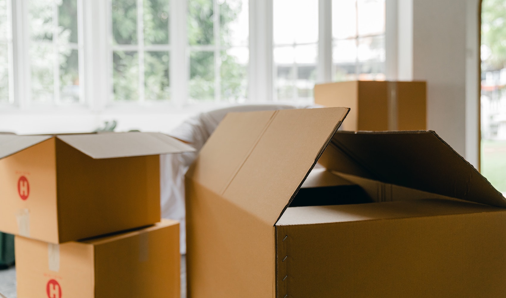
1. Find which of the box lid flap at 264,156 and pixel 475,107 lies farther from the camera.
pixel 475,107
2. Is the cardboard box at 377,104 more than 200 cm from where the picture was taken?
yes
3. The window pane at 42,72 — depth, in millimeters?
approximately 3446 mm
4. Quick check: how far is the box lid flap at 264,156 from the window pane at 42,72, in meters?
approximately 2.451 m
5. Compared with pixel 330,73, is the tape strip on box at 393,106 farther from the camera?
no
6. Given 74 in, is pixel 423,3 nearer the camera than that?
no
